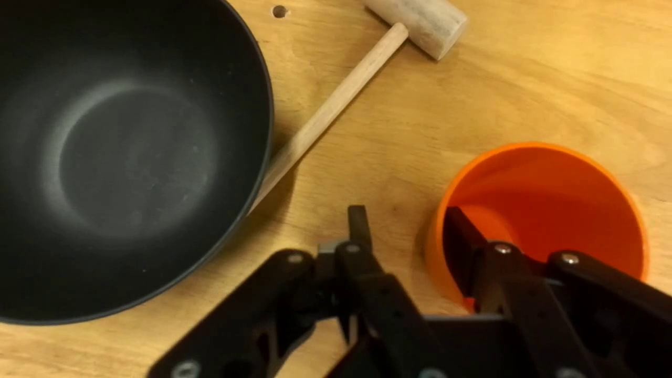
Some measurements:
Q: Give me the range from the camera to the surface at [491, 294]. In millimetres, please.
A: 115
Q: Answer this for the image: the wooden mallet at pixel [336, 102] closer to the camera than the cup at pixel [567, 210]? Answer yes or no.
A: No.
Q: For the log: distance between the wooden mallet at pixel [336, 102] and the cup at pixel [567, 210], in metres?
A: 0.138
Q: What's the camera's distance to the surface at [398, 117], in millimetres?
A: 252
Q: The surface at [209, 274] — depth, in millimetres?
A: 226
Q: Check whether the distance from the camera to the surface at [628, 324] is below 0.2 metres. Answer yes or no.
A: Yes.
